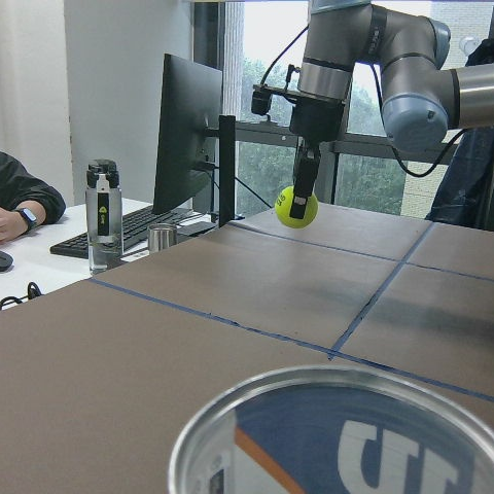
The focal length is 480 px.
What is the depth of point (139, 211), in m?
1.472
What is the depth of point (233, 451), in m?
0.402
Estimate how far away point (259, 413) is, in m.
0.452
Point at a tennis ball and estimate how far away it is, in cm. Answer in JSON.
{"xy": [285, 208], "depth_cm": 72.7}
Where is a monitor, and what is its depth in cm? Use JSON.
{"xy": [187, 128], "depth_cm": 108.1}
